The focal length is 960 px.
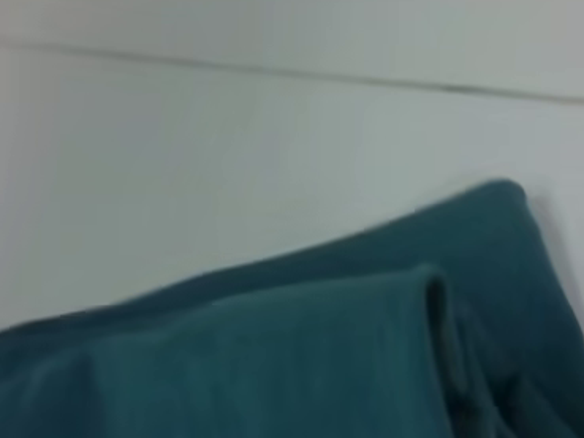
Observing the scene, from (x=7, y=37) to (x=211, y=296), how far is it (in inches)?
6.47

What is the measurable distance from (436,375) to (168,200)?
0.12 m

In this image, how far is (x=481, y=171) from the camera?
1.063ft

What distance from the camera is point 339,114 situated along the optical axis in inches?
13.76

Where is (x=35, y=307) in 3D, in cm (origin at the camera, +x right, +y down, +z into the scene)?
(-8.8, 3.1, 32.9)

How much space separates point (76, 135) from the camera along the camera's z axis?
0.37m

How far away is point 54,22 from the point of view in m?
0.41

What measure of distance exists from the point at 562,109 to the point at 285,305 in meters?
0.12

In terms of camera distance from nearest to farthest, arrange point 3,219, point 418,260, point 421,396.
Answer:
point 421,396
point 418,260
point 3,219

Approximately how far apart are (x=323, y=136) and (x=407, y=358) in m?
0.10

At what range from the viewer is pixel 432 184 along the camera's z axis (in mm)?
325

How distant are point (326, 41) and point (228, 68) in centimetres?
3.9

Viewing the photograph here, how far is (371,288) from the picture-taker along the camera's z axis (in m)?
0.29

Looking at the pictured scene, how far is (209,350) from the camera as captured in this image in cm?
29.2

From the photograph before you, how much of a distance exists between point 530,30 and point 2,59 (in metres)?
0.21

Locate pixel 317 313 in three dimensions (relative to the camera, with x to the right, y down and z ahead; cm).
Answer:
(0.8, 2.9, 28.8)

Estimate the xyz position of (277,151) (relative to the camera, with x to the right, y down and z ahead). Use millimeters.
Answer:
(-5, -24, 346)

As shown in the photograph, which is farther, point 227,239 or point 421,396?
point 227,239

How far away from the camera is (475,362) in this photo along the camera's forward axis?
281 millimetres

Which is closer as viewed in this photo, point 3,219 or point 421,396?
point 421,396

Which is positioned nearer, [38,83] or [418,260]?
[418,260]

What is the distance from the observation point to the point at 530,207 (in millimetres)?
313

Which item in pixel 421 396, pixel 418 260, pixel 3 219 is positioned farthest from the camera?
pixel 3 219
